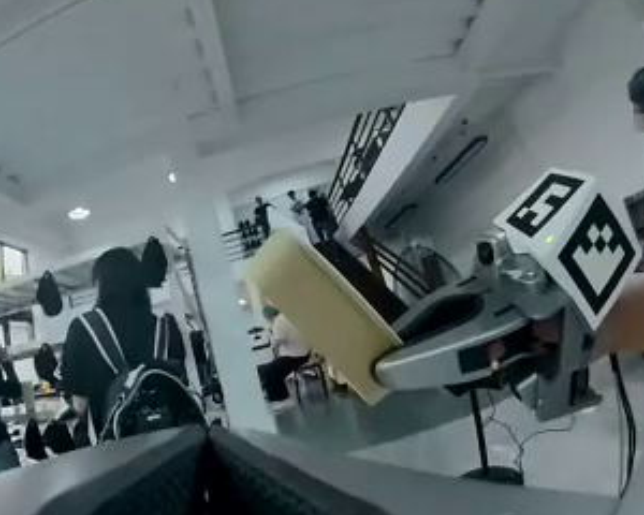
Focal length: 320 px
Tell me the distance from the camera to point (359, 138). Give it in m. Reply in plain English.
In camera coordinates, point (359, 138) has a depth of 5.77m.
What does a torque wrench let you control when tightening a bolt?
How much torque is applied
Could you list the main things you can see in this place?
People, a backpack, a staircase, shelves, a pillar, a gripper, ceiling lights
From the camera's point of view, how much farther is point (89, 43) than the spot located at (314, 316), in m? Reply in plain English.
From the camera, point (89, 43) is more distant than the spot located at (314, 316) by 0.98m.
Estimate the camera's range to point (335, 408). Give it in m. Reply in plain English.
The distance from the camera to point (335, 408) comes out to 3.13m.
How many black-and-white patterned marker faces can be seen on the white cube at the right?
Two
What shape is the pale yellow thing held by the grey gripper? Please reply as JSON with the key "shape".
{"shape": "rectangular block"}
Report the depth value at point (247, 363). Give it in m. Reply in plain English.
In this image, the depth of point (247, 363) is roughly 2.04m.
